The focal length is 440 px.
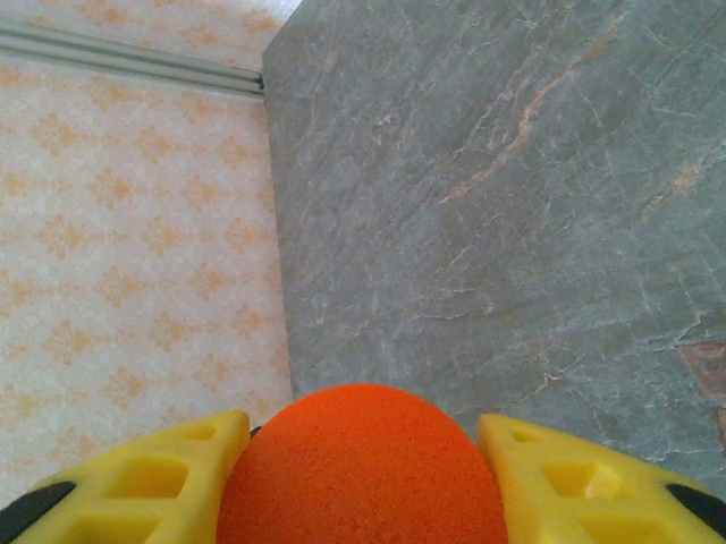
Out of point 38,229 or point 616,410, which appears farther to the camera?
point 38,229

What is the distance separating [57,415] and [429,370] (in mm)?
499

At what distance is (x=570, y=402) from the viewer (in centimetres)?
29.9

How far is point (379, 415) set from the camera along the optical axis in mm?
79

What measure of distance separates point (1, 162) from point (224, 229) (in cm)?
29.4

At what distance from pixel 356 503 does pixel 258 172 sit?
0.75 meters

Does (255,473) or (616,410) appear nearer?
(255,473)

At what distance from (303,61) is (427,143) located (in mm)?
281

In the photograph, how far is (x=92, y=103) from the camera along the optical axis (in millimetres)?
633

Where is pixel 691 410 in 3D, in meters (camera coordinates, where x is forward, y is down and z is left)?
(0.240, 0.078, -0.177)

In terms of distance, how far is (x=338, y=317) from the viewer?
0.55m

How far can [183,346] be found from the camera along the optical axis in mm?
670

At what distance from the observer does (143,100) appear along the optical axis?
2.205 feet

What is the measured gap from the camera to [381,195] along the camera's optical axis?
0.46m

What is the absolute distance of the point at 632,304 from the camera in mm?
263

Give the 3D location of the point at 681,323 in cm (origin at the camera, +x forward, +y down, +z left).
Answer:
(24.2, 3.0, -17.3)

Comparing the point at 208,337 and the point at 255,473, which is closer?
the point at 255,473

